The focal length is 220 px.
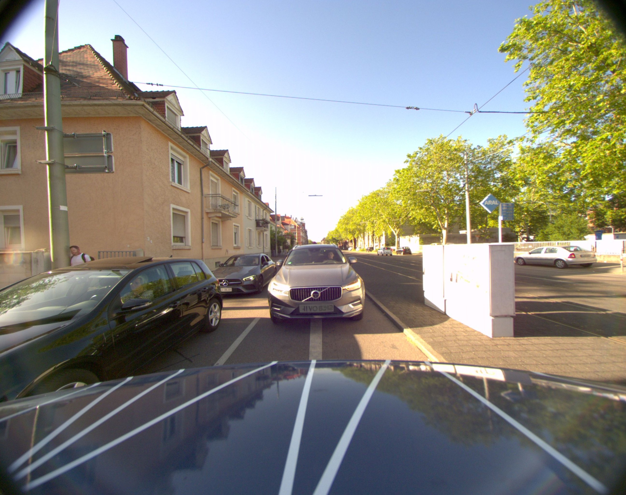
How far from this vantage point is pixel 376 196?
46.5 m

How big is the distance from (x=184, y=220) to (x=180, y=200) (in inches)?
47.5

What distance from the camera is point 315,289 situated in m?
3.89

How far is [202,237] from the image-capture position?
45.6 ft

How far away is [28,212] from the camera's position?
9.21 m

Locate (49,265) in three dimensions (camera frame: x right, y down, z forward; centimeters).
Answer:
(-691, 39, 573)

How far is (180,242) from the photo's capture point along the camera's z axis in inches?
490

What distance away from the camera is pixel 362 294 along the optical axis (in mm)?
4246

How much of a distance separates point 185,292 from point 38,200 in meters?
10.9

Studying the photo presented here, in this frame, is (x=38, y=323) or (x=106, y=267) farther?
(x=106, y=267)

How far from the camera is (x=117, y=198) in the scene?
9181mm

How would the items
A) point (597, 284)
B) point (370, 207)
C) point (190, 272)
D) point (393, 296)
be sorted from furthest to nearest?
point (370, 207)
point (597, 284)
point (393, 296)
point (190, 272)

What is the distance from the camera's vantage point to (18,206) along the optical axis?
30.3 feet

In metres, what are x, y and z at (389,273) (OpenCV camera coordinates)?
(4.16, 1.32, 12.12)

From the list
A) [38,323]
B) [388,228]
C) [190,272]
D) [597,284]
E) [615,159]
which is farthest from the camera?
[388,228]

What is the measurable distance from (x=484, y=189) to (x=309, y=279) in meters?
32.6

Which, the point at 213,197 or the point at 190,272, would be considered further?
the point at 213,197

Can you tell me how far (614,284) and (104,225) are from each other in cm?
1993

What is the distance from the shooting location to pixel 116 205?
921 cm

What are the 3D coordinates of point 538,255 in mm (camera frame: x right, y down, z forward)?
(15421, 405, 15136)

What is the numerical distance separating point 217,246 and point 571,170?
22656mm

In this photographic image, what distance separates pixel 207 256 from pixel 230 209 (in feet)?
12.6

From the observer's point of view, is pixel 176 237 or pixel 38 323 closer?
pixel 38 323
